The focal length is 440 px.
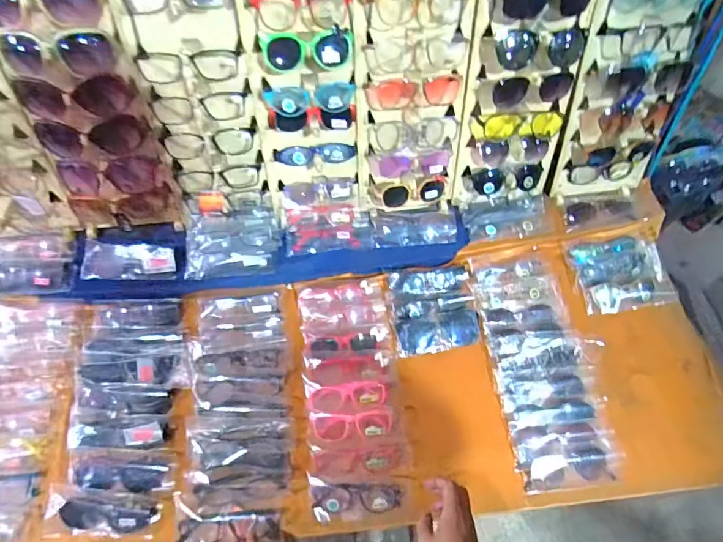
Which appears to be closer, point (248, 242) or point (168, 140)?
point (168, 140)

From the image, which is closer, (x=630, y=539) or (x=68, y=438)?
(x=68, y=438)

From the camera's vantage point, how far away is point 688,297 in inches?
57.92

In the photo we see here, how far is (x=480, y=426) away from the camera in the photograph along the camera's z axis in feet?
2.317

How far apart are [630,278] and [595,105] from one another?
312 millimetres

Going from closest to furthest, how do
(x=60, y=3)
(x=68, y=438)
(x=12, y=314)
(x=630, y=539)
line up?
(x=60, y=3)
(x=68, y=438)
(x=12, y=314)
(x=630, y=539)

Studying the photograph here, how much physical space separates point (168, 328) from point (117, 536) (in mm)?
299

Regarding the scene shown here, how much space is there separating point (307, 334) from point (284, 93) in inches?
14.90

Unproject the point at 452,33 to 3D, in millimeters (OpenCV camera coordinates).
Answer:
(131, -342, 636)

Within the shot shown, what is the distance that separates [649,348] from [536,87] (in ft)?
1.623

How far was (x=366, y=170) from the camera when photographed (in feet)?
2.477

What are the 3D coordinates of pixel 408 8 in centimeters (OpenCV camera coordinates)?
(6.3, -35.8, 60.2)

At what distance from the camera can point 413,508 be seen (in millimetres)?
622

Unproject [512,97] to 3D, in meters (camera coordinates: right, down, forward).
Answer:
(0.227, -0.261, 0.664)

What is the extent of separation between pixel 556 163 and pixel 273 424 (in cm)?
65.5

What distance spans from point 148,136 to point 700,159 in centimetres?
114.9

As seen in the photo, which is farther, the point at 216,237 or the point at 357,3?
the point at 216,237

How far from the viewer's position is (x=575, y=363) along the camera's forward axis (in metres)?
0.730

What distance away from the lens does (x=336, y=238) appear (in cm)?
76.7

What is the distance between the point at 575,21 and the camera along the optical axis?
2.100ft

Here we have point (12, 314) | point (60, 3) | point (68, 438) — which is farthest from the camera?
point (12, 314)

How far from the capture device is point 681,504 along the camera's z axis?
117.9 centimetres

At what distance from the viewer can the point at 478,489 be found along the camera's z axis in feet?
2.193
